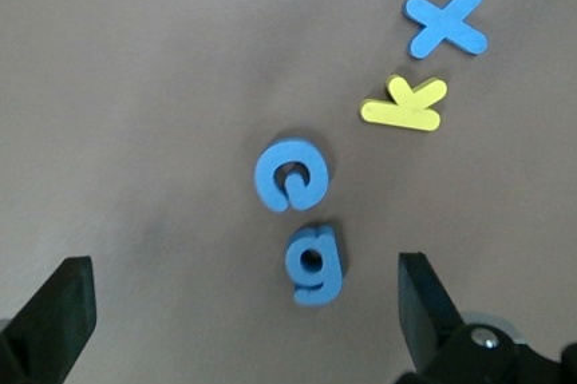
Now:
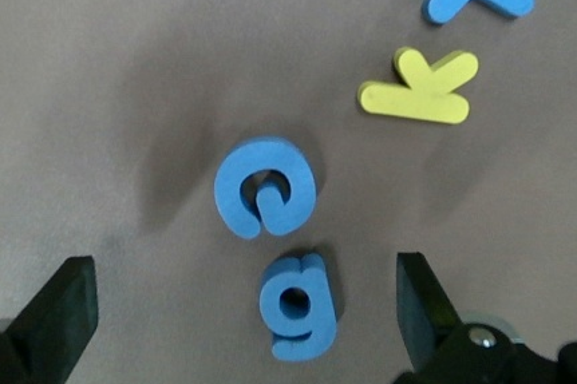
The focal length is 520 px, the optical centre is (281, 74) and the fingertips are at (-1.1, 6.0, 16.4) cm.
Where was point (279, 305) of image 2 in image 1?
[300, 262]
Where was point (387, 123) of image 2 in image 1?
[381, 129]
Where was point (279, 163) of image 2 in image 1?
[301, 157]
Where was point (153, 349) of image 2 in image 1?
[206, 295]
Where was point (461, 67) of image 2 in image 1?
[434, 90]
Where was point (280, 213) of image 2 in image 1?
[302, 193]
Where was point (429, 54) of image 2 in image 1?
[411, 80]
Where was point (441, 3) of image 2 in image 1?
[420, 44]
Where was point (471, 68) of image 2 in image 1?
[442, 91]
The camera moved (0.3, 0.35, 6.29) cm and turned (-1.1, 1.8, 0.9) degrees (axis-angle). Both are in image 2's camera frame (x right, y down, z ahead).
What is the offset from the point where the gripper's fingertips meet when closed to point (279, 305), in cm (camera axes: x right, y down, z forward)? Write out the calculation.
Match in image 1: (300, 262)
Lens distortion: small
With the camera's turn undone = (300, 262) rotated by (1.1, -1.8, -0.9) degrees = (286, 250)
Disparity in y = 250 - 305 = -55 px
Pixels from centre = 250 - 74 = 176 px
Depth = (focal length * move down - pixels from centre * move ahead) / disparity = (520 * 0.35 - 176 * 6.29) / (-55) = (182 - 1107.04) / (-55) = -925.04 / (-55) = 16.8 cm
Right of the camera = (x - centre x) * depth / focal length = (279 - 281) * 16.8 / 520 = -0.1 cm
Down from the camera = (y - centre y) * depth / focal length = (305 - 74) * 16.8 / 520 = 7.5 cm
Offset = (right, down, depth) - fingertips = (-0.1, 7.5, 16.8) - (-1.1, 6.0, 16.4) = (1.0, 1.5, 0.4) cm
Would closing now pinch that exact spot? maybe
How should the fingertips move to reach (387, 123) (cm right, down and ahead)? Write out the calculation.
Match in image 1: (381, 129)
Lens distortion: small
With the camera's turn undone = (381, 129) rotated by (1.1, -1.8, -0.9) degrees = (365, 117)
Disparity in x = 365 - 387 = -22 px
Pixels from centre = 365 - 281 = 84 px
Depth = (focal length * move right - pixels from centre * move ahead) / disparity = (520 * 0.3 - 84 * 6.29) / (-22) = (156 - 528.36) / (-22) = -372.36 / (-22) = 16.9 cm
Right of the camera = (x - centre x) * depth / focal length = (387 - 281) * 16.9 / 520 = 3.4 cm
Down from the camera = (y - centre y) * depth / focal length = (123 - 74) * 16.9 / 520 = 1.6 cm
Offset = (right, down, depth) - fingertips = (3.4, 1.6, 16.9) - (-1.1, 6.0, 16.4) = (4.5, -4.4, 0.5) cm
Would closing now pinch that exact spot? no
